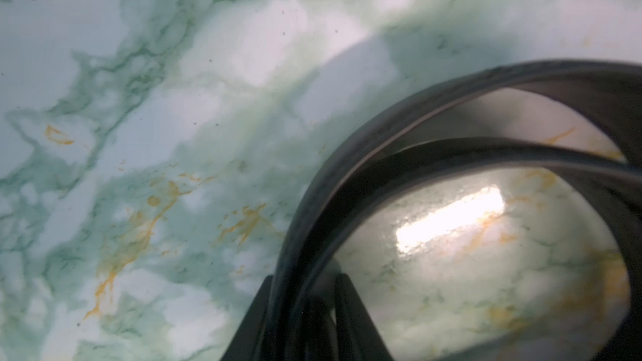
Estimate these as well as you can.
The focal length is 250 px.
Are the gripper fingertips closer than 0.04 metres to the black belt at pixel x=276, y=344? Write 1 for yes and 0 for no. 1
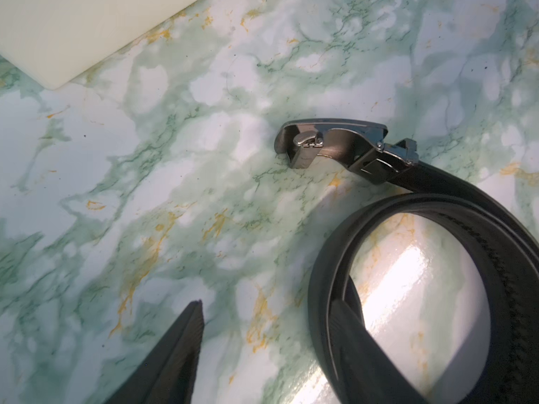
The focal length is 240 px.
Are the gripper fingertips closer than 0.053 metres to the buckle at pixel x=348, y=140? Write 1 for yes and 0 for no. 0
